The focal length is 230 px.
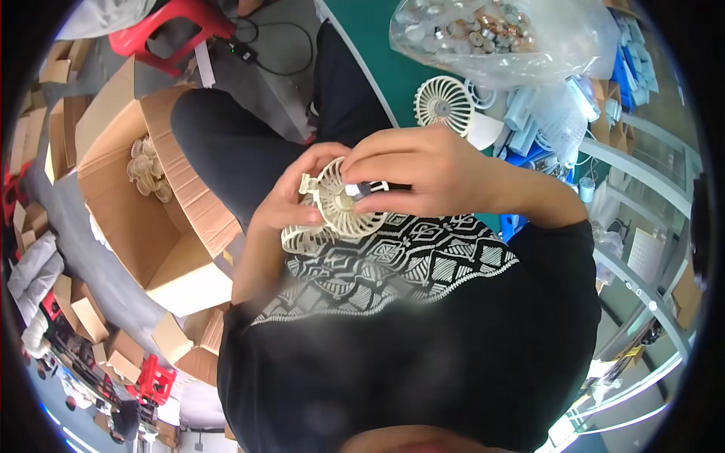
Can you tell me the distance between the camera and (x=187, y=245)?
0.905m

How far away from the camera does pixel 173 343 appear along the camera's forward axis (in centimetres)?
73.3

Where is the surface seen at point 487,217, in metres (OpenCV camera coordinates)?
(0.253, -0.025, 0.391)

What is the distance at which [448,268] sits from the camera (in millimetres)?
240

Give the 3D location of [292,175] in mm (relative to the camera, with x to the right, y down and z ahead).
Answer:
(-72, -63, 256)

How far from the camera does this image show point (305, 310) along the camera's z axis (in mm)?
262

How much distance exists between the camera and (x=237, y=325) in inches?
10.24

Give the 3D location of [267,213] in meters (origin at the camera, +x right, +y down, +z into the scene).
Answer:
(-0.111, -0.021, 0.280)

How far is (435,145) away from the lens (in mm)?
149

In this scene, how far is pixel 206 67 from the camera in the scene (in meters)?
0.577

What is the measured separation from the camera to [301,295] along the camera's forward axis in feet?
0.920

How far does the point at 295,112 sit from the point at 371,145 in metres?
0.824

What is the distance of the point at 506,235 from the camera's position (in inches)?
15.43
